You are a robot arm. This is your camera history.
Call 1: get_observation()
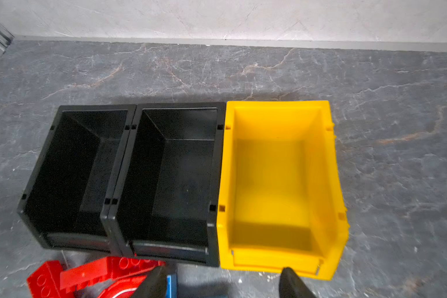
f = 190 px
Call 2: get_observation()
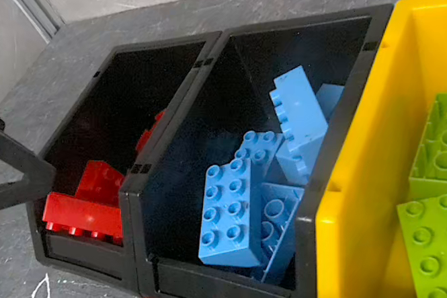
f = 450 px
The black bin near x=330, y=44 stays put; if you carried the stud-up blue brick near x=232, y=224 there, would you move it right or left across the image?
right
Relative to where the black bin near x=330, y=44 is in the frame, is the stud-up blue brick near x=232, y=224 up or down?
down
